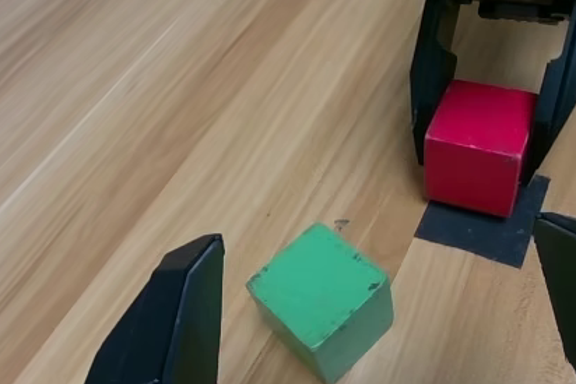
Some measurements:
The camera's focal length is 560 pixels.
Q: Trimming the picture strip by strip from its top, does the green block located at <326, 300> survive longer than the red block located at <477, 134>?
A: yes
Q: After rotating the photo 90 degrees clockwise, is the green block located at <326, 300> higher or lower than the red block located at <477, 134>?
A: higher
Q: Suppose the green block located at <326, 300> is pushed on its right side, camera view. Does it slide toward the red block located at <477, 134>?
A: no
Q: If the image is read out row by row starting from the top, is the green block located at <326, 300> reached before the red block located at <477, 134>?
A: no
